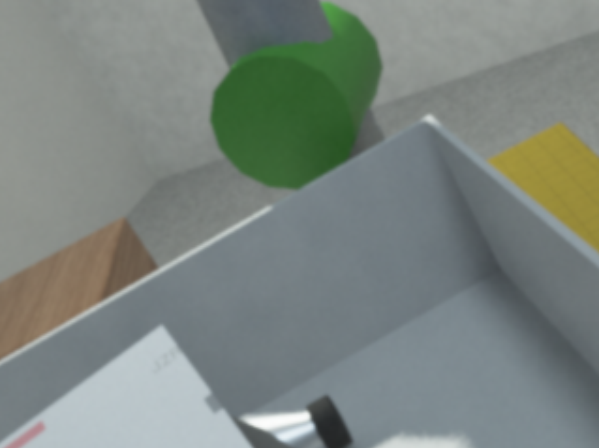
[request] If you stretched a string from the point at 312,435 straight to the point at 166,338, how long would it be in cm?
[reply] Approx. 11.9 centimetres
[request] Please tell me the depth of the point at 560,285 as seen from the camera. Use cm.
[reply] Approx. 46.5 centimetres
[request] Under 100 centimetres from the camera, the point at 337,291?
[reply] Yes
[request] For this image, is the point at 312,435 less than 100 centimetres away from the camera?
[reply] Yes
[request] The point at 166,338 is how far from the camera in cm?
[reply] Approx. 44.5 centimetres
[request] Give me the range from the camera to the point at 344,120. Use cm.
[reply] Approx. 61.1 centimetres
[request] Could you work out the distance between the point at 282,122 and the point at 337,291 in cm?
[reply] Approx. 11.4 centimetres
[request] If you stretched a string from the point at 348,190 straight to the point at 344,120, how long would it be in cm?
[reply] Approx. 4.6 centimetres
